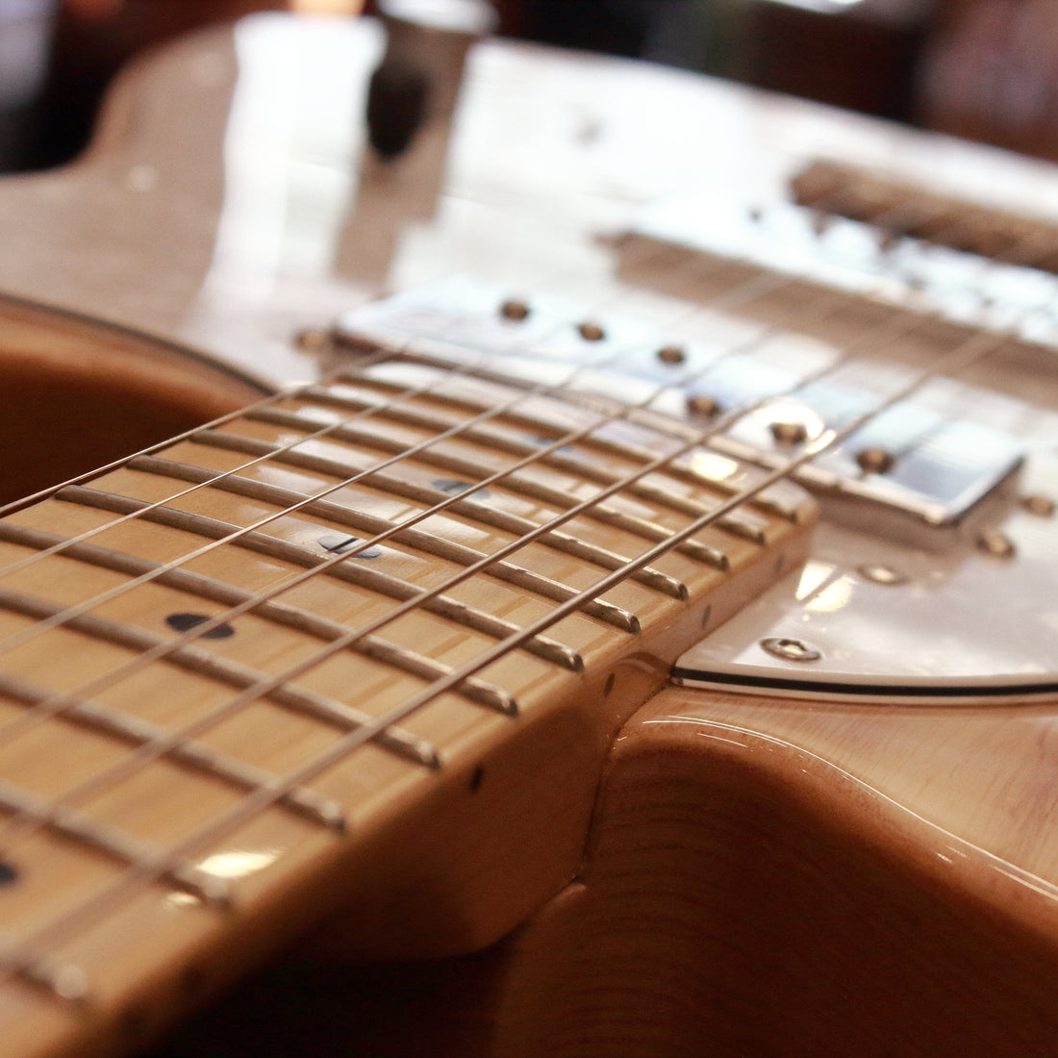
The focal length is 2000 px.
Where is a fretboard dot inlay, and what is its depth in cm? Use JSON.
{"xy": [194, 622], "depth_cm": 16.9}
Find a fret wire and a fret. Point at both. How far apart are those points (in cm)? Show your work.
Fret wire: at (400, 536), depth ≈ 18.9 cm
Fret: at (314, 563), depth ≈ 18.1 cm
Offset in the image plane ≈ 0.8 cm
Depth offset = 18.9 − 18.1 = 0.8 cm
Distance = √(offset in the image plane² + depth offset²) = √(0.8² + 0.8²) = 1.1 cm
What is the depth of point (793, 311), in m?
0.294
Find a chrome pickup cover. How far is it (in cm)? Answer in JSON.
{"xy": [749, 400], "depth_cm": 24.4}
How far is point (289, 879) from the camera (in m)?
0.146
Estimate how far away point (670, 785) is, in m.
0.189
